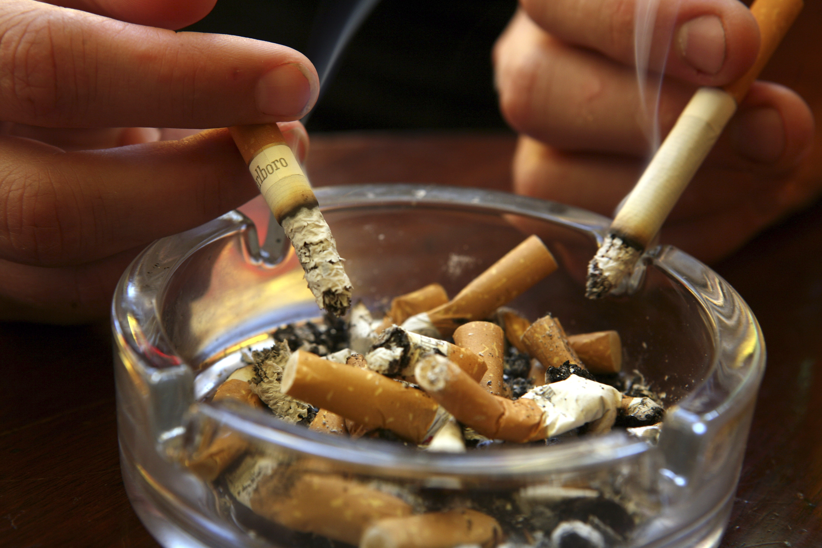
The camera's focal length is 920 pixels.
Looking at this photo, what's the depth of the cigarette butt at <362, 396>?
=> 172 mm
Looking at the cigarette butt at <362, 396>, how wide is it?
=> 10 mm
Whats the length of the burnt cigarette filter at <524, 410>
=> 37 mm
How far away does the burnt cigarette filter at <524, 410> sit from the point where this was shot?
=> 173 mm
